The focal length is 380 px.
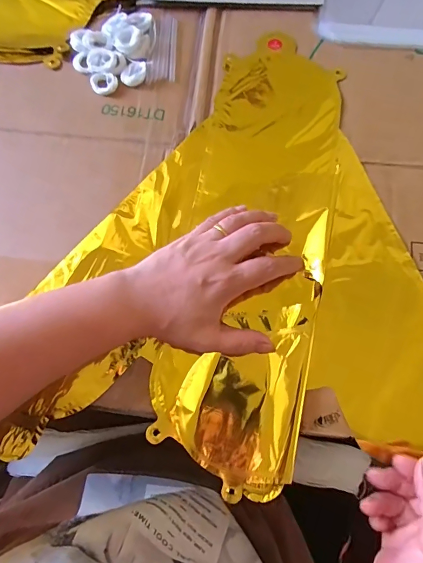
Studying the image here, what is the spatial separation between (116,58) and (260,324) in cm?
31.1

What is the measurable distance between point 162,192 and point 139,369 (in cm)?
16.5

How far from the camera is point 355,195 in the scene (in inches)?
13.78

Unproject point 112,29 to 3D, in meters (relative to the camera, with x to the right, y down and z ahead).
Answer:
(-0.104, -0.266, 0.403)

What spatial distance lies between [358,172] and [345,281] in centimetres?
10.8

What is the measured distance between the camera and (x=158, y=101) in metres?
0.392

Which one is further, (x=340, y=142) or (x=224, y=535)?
(x=340, y=142)

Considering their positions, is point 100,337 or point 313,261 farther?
point 313,261

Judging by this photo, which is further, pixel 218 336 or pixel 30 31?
pixel 30 31

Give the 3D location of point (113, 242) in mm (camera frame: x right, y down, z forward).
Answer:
(-89, -35, 348)

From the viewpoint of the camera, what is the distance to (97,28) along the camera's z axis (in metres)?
0.410

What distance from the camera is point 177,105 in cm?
39.1

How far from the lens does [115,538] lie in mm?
260

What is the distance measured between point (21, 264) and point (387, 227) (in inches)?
13.24

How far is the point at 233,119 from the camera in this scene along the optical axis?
381 mm

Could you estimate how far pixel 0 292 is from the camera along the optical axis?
0.347 metres

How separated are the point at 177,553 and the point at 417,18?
0.813 meters

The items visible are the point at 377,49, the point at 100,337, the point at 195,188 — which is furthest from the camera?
the point at 377,49

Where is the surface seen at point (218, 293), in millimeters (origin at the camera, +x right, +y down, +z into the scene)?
(5, 9, 296)

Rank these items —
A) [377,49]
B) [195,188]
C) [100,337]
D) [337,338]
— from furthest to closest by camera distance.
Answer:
[377,49], [195,188], [337,338], [100,337]

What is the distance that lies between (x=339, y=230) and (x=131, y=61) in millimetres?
277

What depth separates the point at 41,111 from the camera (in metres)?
0.388

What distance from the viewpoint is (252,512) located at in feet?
1.231
